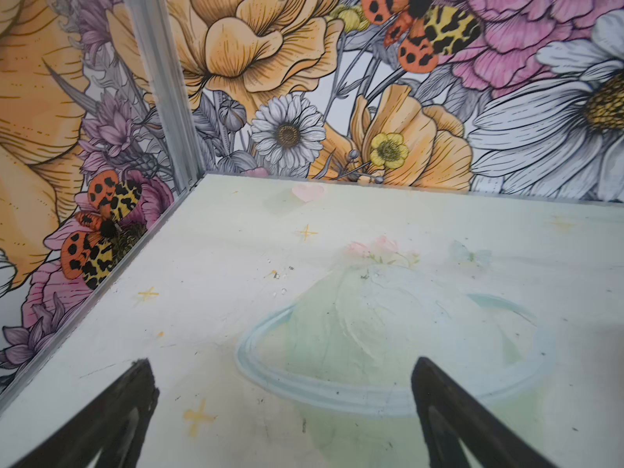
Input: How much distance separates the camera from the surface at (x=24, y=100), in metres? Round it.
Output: It's roughly 0.22 metres from the lens.
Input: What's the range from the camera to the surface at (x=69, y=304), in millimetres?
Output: Approximately 289 millimetres.
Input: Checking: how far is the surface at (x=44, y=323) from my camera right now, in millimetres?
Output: I'd say 262 millimetres.
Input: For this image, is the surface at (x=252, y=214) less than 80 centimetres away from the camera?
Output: yes
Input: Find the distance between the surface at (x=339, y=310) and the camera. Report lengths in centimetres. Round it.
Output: Around 27 centimetres.
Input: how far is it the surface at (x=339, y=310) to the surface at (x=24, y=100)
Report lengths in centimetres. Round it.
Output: Somewhere around 36 centimetres.
